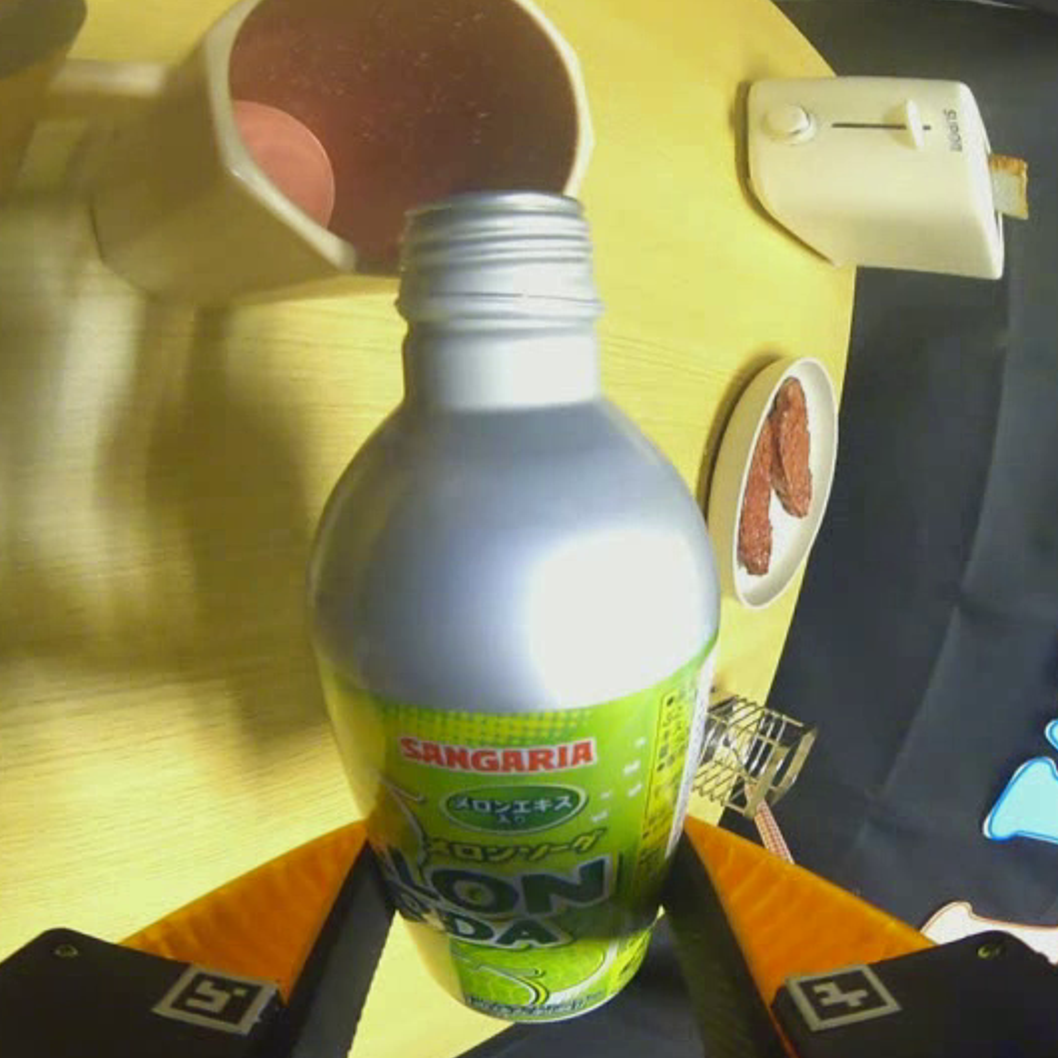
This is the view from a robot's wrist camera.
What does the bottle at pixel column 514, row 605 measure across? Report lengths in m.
0.06 m.
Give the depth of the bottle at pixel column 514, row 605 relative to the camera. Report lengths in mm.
77 mm.
